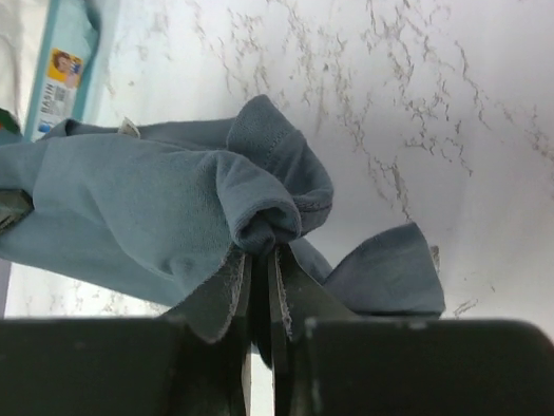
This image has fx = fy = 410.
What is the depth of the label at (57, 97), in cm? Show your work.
True size ≈ 4.5 cm
Opposite edges: (41, 93), (74, 101)
Apparent size = √((74 - 41)² + (101 - 93)²) = 34 px
Depth = focal length · true size / apparent size = 410 · 4.5 / 34 = 54.3 cm
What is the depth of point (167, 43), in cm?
50.4
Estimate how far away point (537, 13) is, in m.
0.268
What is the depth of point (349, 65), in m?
0.349
